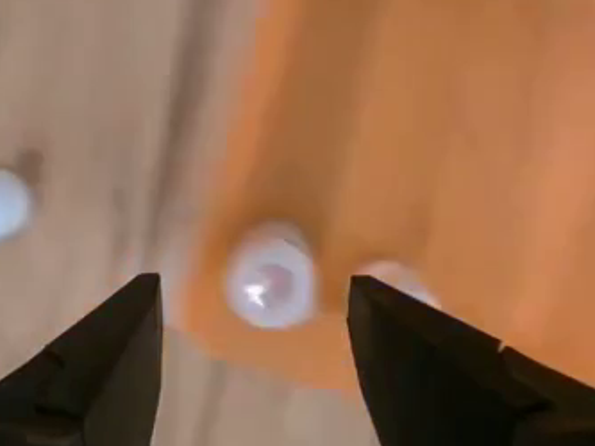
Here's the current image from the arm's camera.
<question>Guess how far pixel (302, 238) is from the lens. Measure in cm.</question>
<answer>27.9 centimetres</answer>
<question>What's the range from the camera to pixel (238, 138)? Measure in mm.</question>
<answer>271 millimetres</answer>
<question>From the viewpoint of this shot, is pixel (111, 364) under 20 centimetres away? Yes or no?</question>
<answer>yes</answer>
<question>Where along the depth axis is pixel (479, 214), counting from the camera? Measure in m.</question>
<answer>0.280 metres</answer>
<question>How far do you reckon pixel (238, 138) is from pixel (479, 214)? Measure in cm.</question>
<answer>11.6 centimetres</answer>
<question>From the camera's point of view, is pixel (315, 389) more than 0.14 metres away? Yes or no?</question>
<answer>yes</answer>
